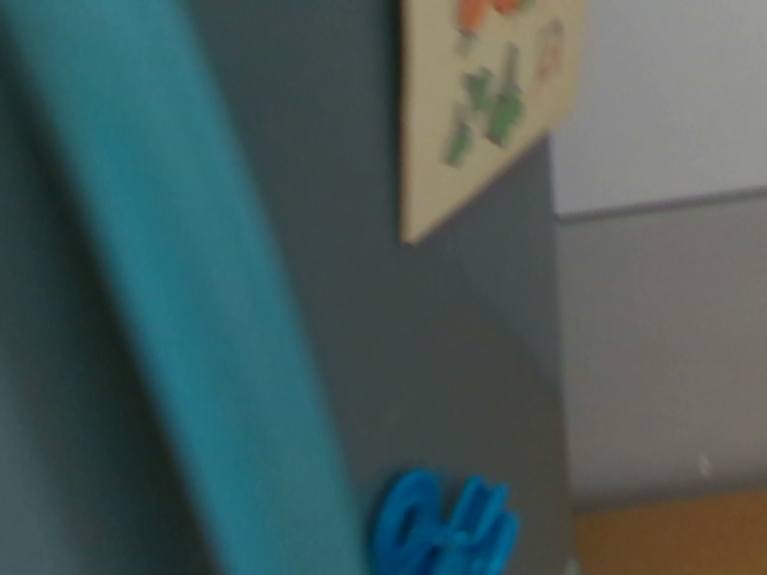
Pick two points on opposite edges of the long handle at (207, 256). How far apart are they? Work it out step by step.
Actual size ≈ 2.0 cm
Edge pixels: (114, 294), (268, 232)
Apparent size = √((268 − 114)² + (294 − 232)²) = 166 px
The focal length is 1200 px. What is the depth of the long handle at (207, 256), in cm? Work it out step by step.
Distance from the camera = focal length × actual size / apparent size = 1200 × 2.0 / 166 = 14.5 cm
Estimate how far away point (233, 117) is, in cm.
17.0
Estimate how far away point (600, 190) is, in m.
0.45
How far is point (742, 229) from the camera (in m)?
0.46
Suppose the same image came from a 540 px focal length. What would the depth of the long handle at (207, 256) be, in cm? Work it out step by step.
Distance from the camera = focal length × actual size / apparent size = 540 × 2.0 / 166 = 6.5 cm
